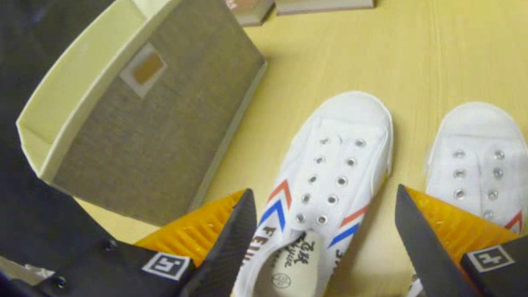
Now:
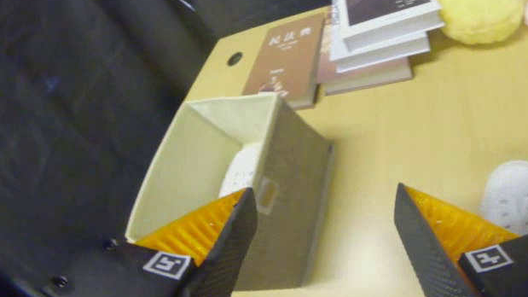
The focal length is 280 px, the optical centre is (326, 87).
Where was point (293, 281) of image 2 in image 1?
[168, 210]
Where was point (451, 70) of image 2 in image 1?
[420, 7]
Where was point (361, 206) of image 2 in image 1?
[274, 133]
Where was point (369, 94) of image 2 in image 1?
[321, 18]
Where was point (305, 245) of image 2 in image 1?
[195, 167]
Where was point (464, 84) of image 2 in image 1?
[430, 20]
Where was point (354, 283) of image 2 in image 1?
hidden
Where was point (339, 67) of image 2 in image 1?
out of view
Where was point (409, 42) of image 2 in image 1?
out of view
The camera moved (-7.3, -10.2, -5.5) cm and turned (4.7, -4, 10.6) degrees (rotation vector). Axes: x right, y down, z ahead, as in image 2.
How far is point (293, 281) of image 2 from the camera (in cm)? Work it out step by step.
In image 1: (168, 210)
Lens distortion: too large to triangulate
Depth by eye: about 28.3 cm
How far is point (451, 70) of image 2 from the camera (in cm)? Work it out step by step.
In image 1: (420, 7)
Lens distortion: too large to triangulate
Depth by eye: about 44.7 cm
